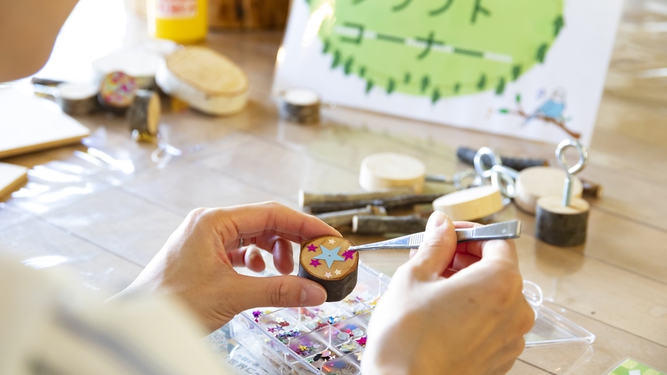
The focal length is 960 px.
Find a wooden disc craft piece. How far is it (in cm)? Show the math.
Pixel: (204, 80)
Endpoints: (160, 64), (247, 96)
Span in pixels = sqrt((247 - 160)^2 + (96 - 64)^2) = 93 px
Physical span ≈ 8.3 cm
Distance from the camera = focal length * physical span / span in pixels = 960 * 8.3 / 93 = 85.7 cm
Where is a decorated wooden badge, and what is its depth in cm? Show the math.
Pixel: (330, 265)
Endpoints: (310, 239), (350, 292)
Span in pixels = sqrt((350 - 310)^2 + (292 - 239)^2) = 66 px
Physical span ≈ 3.7 cm
Distance from the camera = focal length * physical span / span in pixels = 960 * 3.7 / 66 = 53.8 cm
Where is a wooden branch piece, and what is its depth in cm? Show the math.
Pixel: (382, 201)
Endpoints: (304, 207), (441, 195)
Span in pixels = sqrt((441 - 304)^2 + (207 - 195)^2) = 138 px
Physical span ≈ 10.1 cm
Distance from the camera = focal length * physical span / span in pixels = 960 * 10.1 / 138 = 70.3 cm
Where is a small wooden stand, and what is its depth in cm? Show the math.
Pixel: (564, 206)
Endpoints: (558, 245), (574, 141)
Span in pixels = sqrt((574 - 558)^2 + (245 - 141)^2) = 105 px
Physical span ≈ 7.4 cm
Distance from the camera = focal length * physical span / span in pixels = 960 * 7.4 / 105 = 67.7 cm
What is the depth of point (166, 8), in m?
1.030
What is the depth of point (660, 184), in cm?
77.5
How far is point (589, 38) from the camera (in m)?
0.816
